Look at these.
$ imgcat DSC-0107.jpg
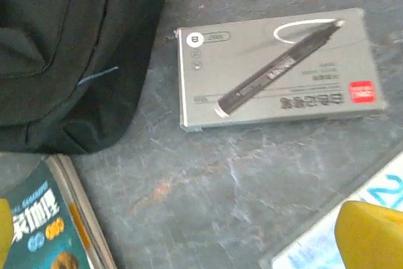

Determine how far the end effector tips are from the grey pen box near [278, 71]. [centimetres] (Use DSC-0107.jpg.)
approx. 18.3 centimeters
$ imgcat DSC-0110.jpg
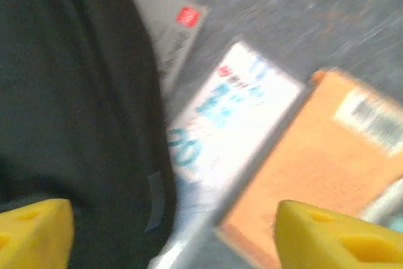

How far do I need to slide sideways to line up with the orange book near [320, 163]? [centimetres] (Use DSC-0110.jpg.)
12.2 centimeters right
